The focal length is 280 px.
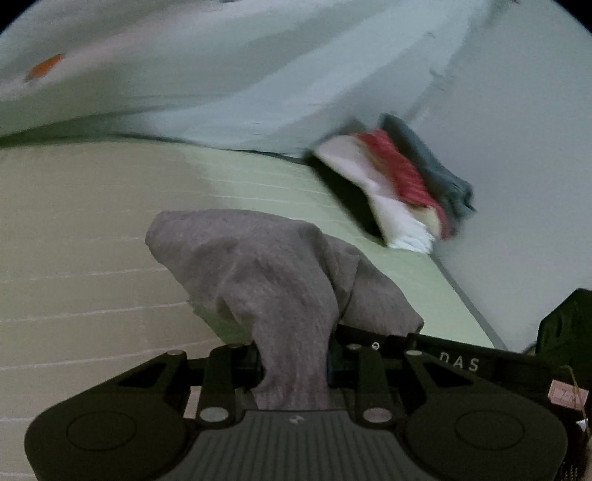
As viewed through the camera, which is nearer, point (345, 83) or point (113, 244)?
point (113, 244)

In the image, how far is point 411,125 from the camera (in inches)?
26.06

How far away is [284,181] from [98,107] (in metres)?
0.373

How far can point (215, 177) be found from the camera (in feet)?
1.400

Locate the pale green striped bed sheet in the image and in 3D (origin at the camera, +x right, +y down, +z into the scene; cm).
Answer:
[93,229], at (-23.2, -4.4, 25.3)

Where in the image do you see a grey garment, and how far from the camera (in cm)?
[281,274], 11.8 cm

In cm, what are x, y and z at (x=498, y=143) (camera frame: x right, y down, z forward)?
(51.2, -31.3, 50.3)

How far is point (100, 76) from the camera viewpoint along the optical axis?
0.814 ft

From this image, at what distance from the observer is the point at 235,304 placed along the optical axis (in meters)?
0.117

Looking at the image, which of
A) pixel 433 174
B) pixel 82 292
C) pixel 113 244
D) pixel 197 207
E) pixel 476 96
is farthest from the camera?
pixel 476 96

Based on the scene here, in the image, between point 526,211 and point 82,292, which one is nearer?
point 82,292

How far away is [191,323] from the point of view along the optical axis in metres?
0.247

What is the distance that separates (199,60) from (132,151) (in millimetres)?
184

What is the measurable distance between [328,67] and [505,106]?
0.476m

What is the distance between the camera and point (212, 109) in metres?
0.419

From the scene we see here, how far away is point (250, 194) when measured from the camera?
0.438 meters

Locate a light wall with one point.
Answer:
(518,130)

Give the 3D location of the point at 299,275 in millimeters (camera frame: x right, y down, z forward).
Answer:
(2, 3, 119)

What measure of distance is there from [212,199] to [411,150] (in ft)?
1.248

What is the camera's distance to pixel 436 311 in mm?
458
